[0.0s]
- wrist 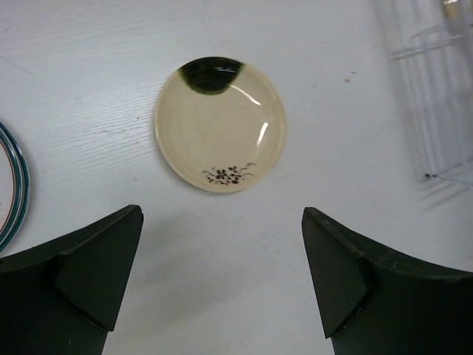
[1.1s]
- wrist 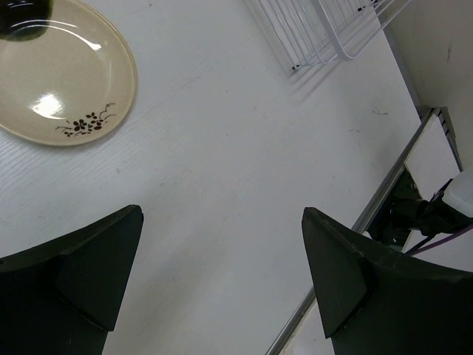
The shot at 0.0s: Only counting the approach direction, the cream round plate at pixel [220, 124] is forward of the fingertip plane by 19 centimeters.
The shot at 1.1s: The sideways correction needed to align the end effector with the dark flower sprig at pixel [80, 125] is 16 centimeters left.
